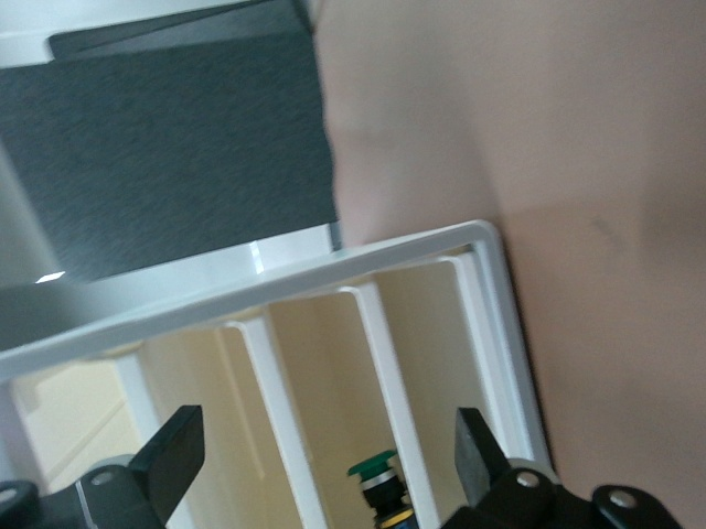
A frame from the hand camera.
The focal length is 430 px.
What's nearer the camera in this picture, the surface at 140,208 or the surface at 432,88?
The surface at 432,88.
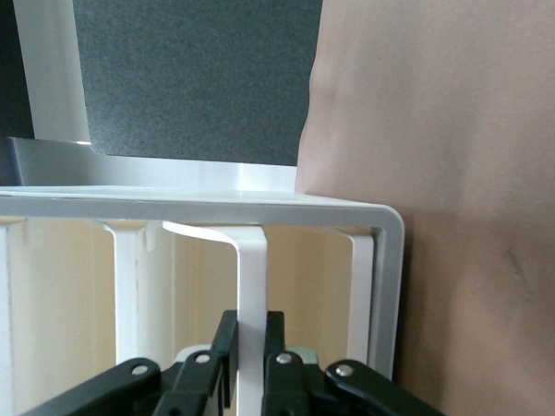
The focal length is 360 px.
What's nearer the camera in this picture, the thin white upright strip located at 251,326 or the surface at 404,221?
The thin white upright strip located at 251,326.
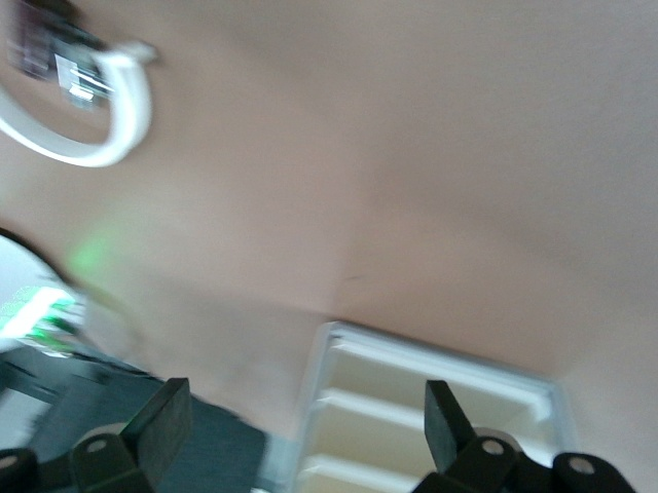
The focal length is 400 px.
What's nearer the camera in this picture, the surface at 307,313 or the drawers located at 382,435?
The drawers located at 382,435.
